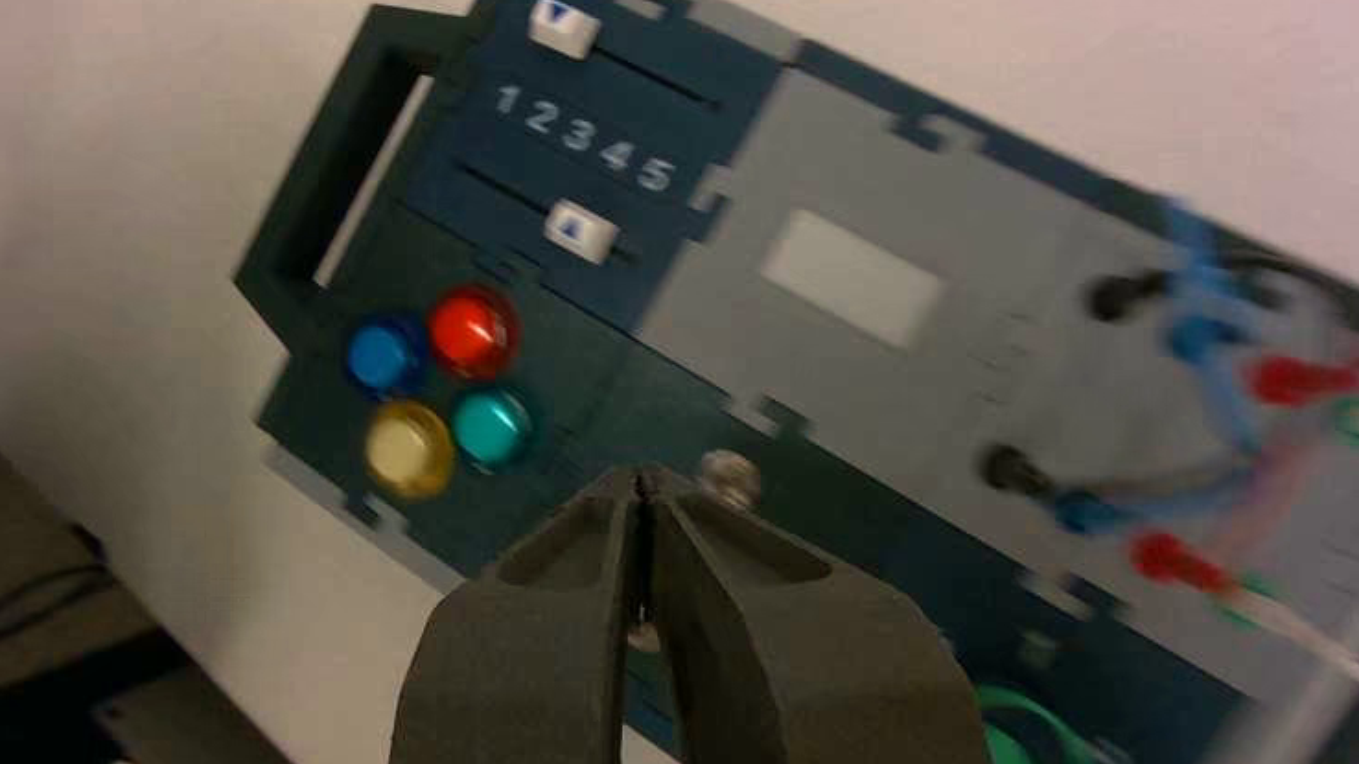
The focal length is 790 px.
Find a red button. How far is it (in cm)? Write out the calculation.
Position in the image: (470, 319)
Opposite edges: (473, 286), (473, 378)
Size in the image = 378 - 286 = 92 px
Actual size ~ 3.1 cm
Depth = focal length * actual size / size in the image = 790 * 3.1 / 92 = 26.6 cm
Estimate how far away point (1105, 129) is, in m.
0.30
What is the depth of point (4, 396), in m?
0.43
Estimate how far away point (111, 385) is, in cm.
41.1
